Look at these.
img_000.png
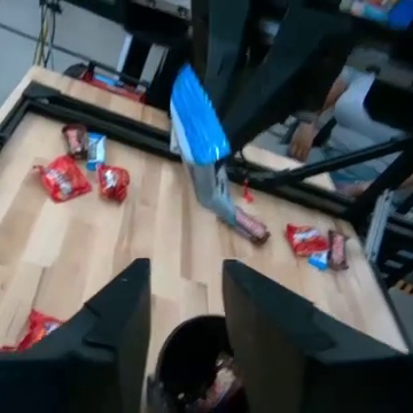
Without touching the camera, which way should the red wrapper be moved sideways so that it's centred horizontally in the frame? right
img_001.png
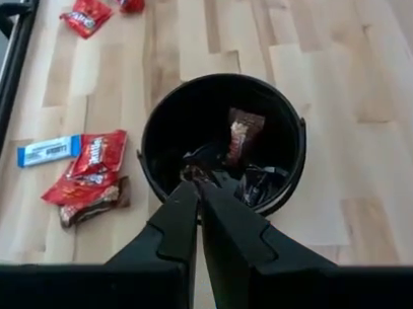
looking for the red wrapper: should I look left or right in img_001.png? left
